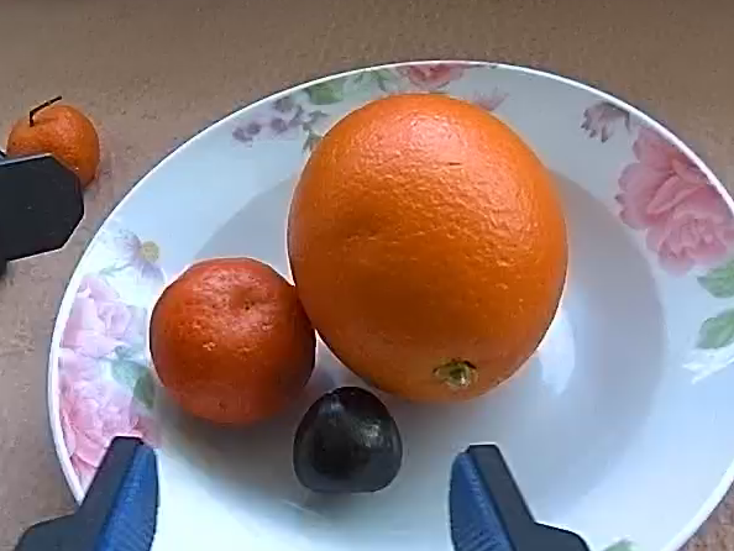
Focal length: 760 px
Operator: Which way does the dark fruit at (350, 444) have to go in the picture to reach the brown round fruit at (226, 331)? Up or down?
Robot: Up
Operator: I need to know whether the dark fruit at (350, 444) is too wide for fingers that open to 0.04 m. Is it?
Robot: No
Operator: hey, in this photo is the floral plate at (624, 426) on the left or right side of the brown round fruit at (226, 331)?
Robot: Right
